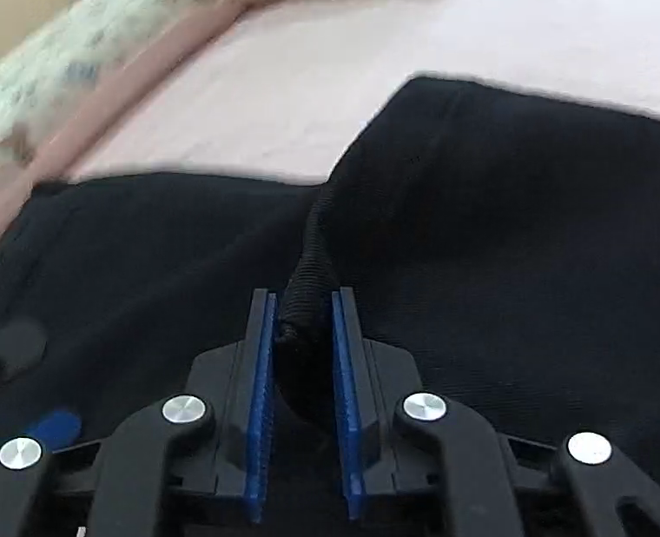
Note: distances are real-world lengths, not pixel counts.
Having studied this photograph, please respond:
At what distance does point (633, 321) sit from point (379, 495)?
5.00 inches

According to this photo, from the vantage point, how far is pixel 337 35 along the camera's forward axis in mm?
534

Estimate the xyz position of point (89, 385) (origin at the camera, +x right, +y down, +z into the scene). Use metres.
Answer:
(-0.129, 0.069, 0.269)

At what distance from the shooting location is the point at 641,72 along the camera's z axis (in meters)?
0.31

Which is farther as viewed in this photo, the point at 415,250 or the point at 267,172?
the point at 267,172

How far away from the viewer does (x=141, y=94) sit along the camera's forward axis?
2.047 feet

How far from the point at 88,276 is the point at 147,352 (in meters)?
0.10

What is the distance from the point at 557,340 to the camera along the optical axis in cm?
16.2

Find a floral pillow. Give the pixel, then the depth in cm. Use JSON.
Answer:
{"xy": [44, 101], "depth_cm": 52.1}

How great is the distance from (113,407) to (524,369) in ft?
0.66

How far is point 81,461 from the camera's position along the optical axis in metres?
0.07

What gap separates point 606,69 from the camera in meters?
0.32

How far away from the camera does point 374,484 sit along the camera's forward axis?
0.233 ft

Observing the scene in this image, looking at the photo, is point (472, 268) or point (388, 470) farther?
point (472, 268)

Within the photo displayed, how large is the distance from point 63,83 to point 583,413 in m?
0.60

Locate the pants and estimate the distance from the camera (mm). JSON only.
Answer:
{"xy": [652, 283], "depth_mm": 158}

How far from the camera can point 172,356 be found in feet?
0.85

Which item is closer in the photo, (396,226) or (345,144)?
(396,226)

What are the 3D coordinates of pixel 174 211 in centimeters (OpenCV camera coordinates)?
(-10.2, -3.6, 33.9)
